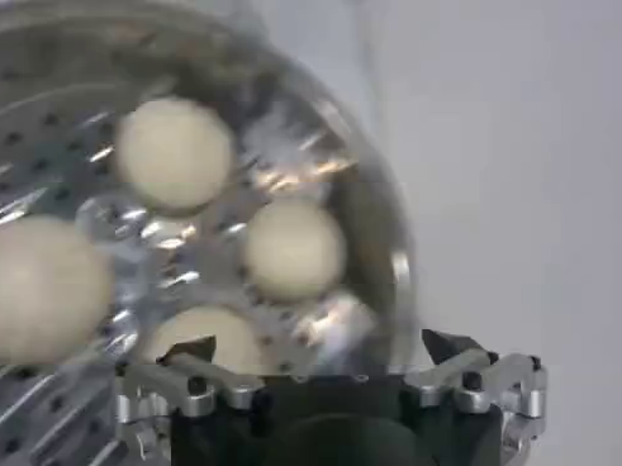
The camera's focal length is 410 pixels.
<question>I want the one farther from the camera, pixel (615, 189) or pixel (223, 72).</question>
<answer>pixel (615, 189)</answer>
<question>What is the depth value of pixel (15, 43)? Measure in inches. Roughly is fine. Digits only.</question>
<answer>8</answer>
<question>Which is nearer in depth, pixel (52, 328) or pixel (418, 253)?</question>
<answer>pixel (52, 328)</answer>
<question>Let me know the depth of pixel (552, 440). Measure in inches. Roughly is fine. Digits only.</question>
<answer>16</answer>
